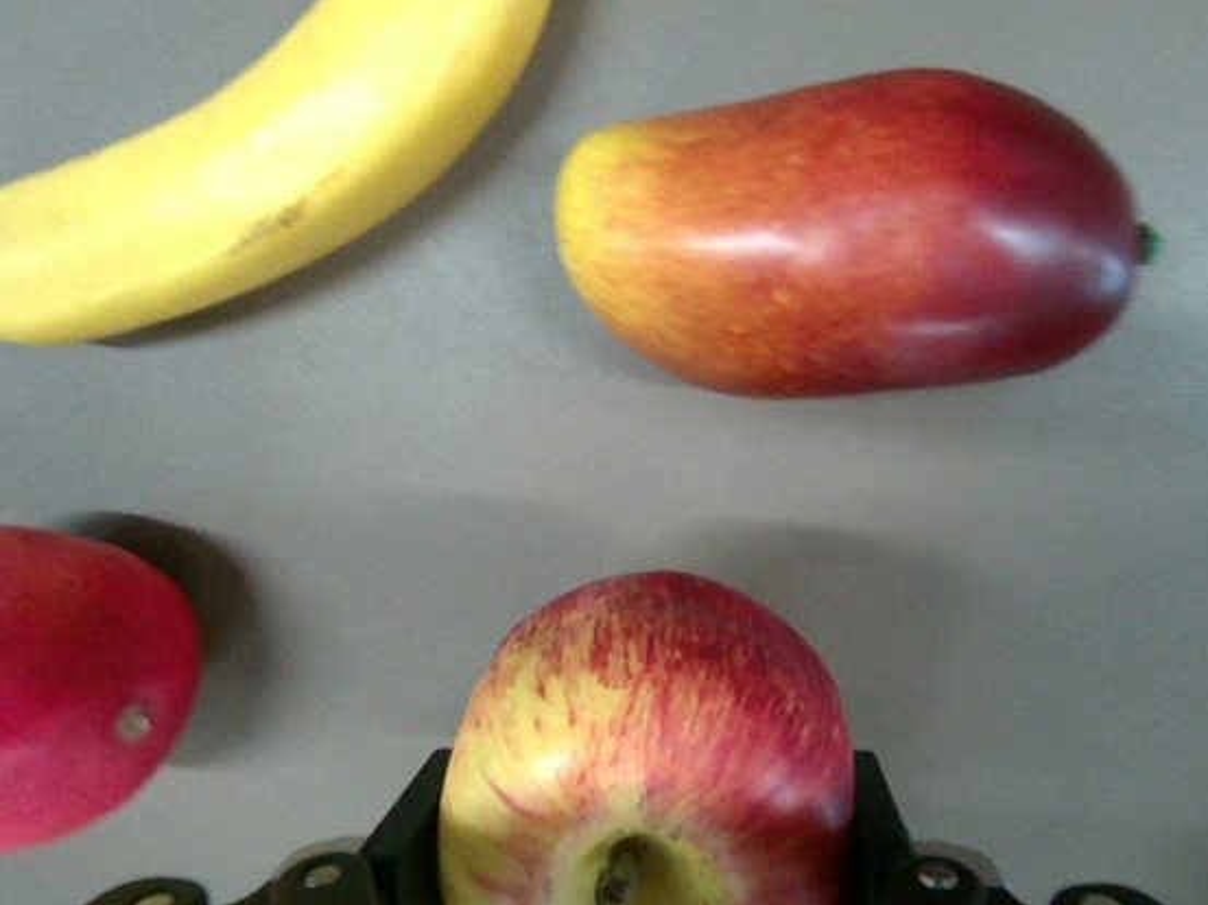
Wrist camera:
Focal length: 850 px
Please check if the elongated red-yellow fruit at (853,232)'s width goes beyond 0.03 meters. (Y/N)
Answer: Y
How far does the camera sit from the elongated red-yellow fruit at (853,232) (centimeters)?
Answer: about 15 centimeters
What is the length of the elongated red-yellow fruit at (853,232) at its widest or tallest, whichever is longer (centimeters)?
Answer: about 12 centimeters
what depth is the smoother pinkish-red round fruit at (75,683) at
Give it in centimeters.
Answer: about 19 centimeters
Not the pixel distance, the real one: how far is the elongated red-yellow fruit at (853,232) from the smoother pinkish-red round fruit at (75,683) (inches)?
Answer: about 8 inches
